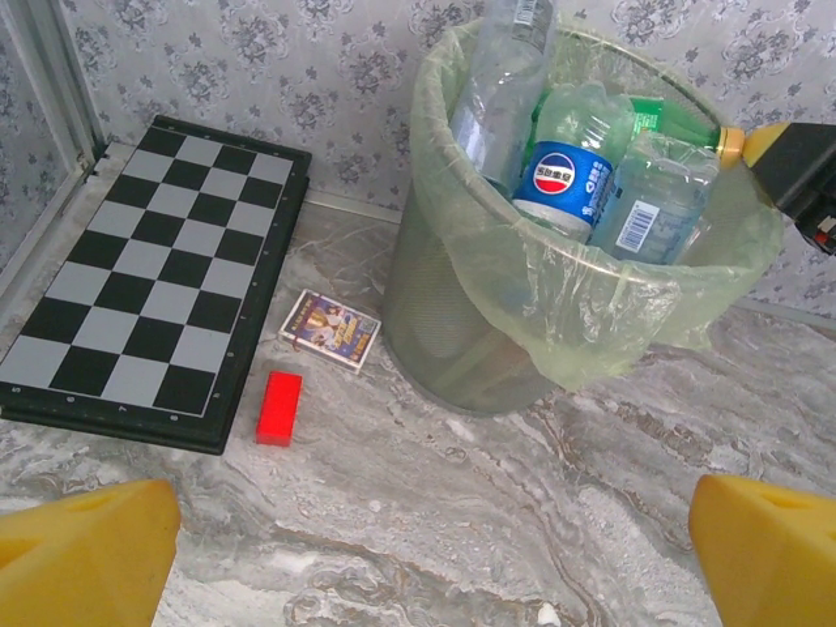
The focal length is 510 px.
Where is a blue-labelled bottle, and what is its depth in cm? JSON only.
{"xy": [584, 127], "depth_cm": 33.4}
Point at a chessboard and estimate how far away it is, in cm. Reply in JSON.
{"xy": [135, 349], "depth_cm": 43.5}
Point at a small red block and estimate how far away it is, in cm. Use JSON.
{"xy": [274, 431], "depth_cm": 44.1}
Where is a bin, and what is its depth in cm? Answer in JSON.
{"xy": [503, 310], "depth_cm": 31.0}
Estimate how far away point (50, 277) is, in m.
0.514
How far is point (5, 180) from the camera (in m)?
0.505
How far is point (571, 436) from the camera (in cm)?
54.7
